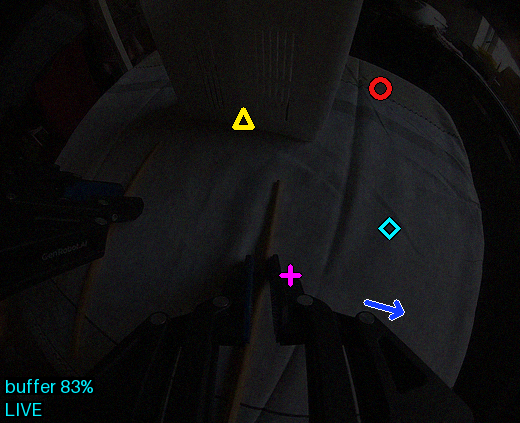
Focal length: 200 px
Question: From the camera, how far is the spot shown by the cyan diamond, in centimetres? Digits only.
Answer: 13.4

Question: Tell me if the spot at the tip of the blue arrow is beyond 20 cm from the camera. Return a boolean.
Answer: False

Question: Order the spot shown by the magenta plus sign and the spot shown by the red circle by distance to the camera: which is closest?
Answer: spot shown by the magenta plus sign

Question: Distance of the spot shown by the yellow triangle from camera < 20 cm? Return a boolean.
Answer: True

